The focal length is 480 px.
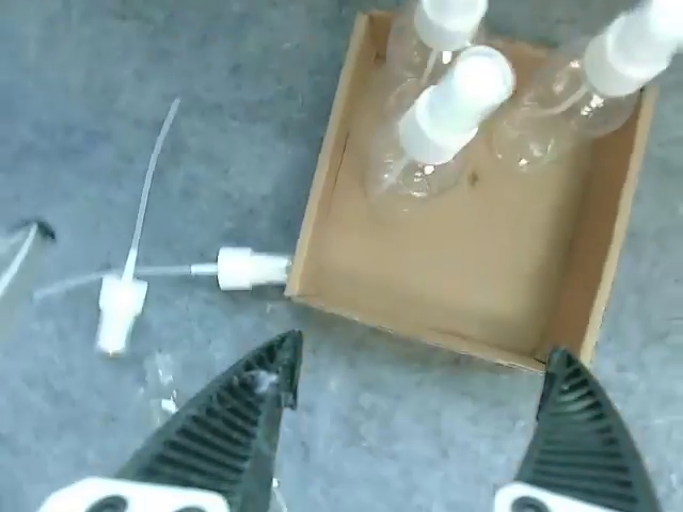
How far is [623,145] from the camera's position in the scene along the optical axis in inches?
9.88

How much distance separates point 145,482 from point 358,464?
0.712 feet

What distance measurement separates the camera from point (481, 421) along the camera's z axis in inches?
10.74

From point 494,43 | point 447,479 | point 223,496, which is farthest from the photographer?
point 447,479

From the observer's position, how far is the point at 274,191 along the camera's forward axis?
27.8 centimetres

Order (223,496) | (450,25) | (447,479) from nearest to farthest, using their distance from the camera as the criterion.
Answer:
(223,496) → (450,25) → (447,479)

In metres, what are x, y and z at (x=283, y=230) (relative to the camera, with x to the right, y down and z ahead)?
(-0.040, -0.015, 0.278)

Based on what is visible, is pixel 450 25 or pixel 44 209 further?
pixel 44 209

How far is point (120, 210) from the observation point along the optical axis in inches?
11.02

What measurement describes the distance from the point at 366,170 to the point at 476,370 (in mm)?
129

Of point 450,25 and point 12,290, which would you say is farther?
point 12,290

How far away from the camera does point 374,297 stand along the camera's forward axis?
0.274m

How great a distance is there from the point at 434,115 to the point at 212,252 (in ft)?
0.556

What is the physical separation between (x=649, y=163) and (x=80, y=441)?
362 mm

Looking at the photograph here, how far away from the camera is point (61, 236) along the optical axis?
0.919 feet

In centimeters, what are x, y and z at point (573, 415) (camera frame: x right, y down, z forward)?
(4.2, 3.0, 9.2)

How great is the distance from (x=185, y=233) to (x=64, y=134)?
9.2 centimetres

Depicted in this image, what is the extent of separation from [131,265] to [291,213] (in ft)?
0.318

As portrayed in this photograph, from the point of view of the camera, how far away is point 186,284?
0.278 m

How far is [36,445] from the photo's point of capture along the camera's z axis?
0.277 m

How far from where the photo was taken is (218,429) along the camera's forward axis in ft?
0.298

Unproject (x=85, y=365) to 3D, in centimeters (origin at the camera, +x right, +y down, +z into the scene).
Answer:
(-15.4, 6.3, 27.8)

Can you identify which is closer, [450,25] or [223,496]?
[223,496]
